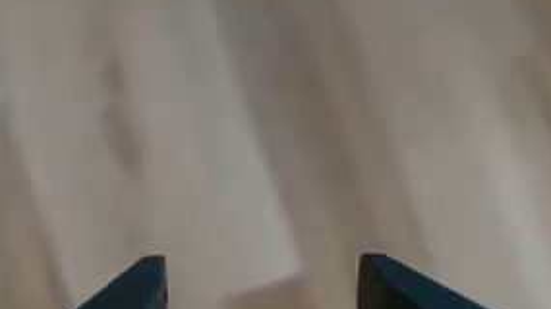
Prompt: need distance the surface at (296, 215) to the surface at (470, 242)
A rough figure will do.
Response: About 7 cm apart.

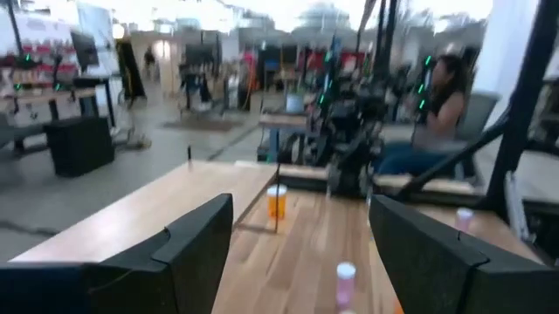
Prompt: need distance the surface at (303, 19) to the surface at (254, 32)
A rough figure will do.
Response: About 80 cm apart.

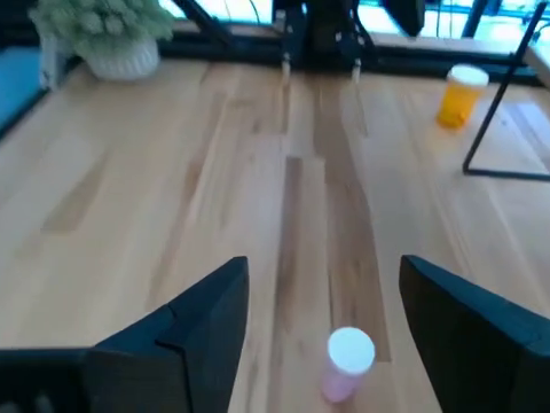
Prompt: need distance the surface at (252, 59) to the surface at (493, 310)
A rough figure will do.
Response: About 58 cm apart.

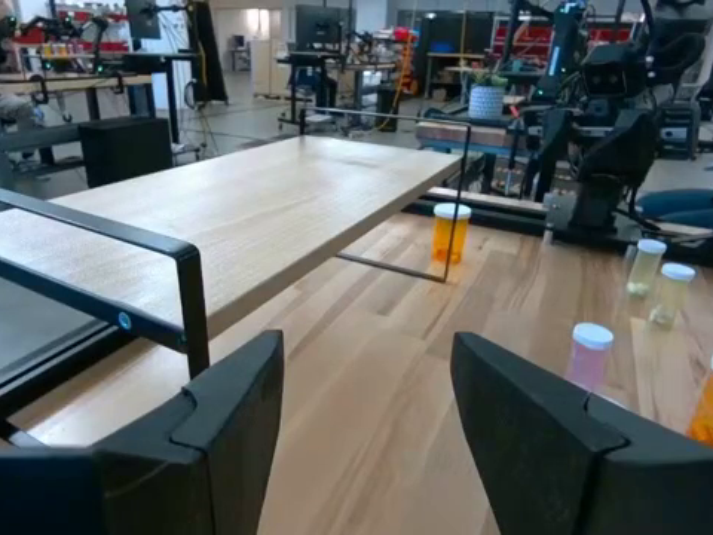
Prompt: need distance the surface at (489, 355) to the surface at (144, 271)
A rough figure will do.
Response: About 19 cm apart.

